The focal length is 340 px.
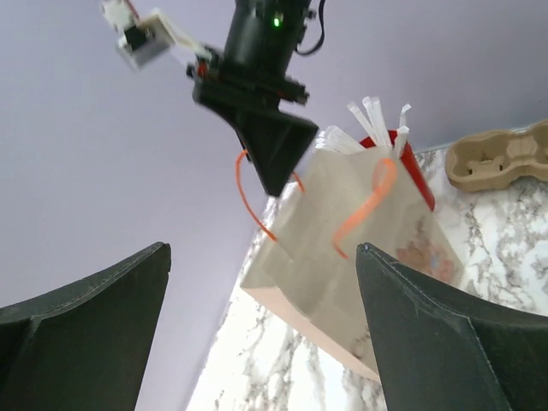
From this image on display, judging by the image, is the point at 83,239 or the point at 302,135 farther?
the point at 83,239

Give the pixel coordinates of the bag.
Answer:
(330, 274)

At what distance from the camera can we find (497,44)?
1.790ft

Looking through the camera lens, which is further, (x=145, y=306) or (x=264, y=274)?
(x=264, y=274)

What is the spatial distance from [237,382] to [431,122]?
0.651 m

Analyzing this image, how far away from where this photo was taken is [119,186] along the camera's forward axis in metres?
0.616

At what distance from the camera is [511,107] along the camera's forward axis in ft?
2.043

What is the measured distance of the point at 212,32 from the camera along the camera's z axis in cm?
67.8

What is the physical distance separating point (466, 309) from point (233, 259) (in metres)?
0.760

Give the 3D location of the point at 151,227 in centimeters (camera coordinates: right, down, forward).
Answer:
(-24.6, 3.5, 65.7)

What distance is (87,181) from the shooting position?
57.4cm

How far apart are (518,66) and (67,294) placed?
716 millimetres

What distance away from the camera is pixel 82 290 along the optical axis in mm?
91

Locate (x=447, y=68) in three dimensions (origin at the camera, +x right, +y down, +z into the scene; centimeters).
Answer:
(30.9, -25.5, 60.0)

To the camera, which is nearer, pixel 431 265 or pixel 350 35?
pixel 431 265

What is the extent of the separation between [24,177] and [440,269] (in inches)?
24.47

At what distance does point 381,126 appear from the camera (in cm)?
56.7

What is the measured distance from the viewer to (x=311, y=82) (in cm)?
71.0
